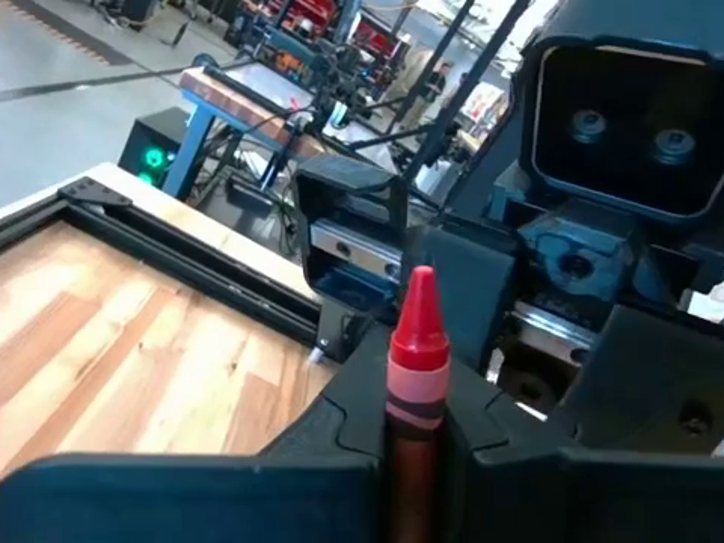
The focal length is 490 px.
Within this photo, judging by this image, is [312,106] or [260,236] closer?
[312,106]

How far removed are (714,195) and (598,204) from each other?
0.083 feet

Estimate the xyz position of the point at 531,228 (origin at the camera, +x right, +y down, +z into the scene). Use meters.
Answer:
(0.045, -0.011, 0.129)

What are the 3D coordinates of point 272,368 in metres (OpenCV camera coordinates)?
(-0.093, 0.100, 0.501)

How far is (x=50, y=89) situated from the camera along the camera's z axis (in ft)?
9.82

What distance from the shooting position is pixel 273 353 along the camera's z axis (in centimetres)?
52.5

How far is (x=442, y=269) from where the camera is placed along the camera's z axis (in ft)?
0.41

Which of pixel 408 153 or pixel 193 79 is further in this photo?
pixel 408 153

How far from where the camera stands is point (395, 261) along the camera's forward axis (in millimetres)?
155

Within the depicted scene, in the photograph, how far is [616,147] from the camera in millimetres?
119

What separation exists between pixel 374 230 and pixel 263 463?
5.02 inches

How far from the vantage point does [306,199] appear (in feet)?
0.53

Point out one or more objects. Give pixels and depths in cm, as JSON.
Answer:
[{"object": "red crayon", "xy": [417, 377], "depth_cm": 6.9}]

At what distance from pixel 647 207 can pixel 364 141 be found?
1579 mm

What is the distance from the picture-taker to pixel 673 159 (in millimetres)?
113

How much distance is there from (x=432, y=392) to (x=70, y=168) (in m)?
2.77

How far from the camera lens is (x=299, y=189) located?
157 mm

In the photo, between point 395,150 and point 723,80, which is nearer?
point 723,80
